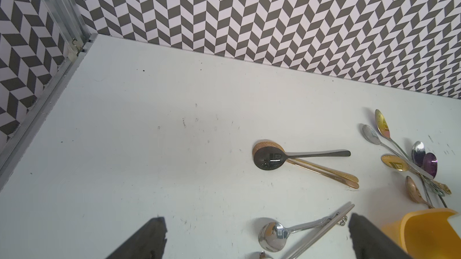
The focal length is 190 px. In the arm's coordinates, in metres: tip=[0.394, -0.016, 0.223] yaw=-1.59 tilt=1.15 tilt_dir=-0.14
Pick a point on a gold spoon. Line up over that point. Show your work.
Gold spoon: at (413, 191)
Spot straight below the gripper: (206, 251)
Gap right in the picture ≈ 0.393 m
Gap up in the picture ≈ 0.095 m
Picture right, in the arm's axes = (cos(yaw), sin(yaw)) = (cos(-1.59), sin(-1.59)) = (-0.019, -1.000)
Picture up, in the arm's axes = (-sin(yaw), cos(yaw)) = (1.000, -0.019)
Move = gap right * picture right + gap up * picture up = 0.393 * (-0.019, -1.000) + 0.095 * (1.000, -0.019) = (0.088, -0.395) m
Goal = tip + move = (0.394, -0.016) + (0.088, -0.395) = (0.482, -0.411) m
Distance to move = sqrt(0.088^2 + (-0.395)^2) = 0.405 m
Lined up before moving (within 0.02 m)? 0.405 >= 0.02, so no
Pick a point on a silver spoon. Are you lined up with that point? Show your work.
Silver spoon: at (274, 234)
Spot straight below the gripper: (206, 251)
Gap right in the picture ≈ 0.094 m
Gap up in the picture ≈ 0.020 m
Picture right, in the arm's axes = (cos(yaw), sin(yaw)) = (cos(-1.59), sin(-1.59)) = (-0.019, -1.000)
Picture up, in the arm's axes = (-sin(yaw), cos(yaw)) = (1.000, -0.019)
Move = gap right * picture right + gap up * picture up = 0.094 * (-0.019, -1.000) + 0.020 * (1.000, -0.019) = (0.018, -0.094) m
Goal = tip + move = (0.394, -0.016) + (0.018, -0.094) = (0.412, -0.110) m
Distance to move = sqrt(0.018^2 + (-0.094)^2) = 0.096 m
Lined up (within 0.02 m)? 0.096 >= 0.02, so no
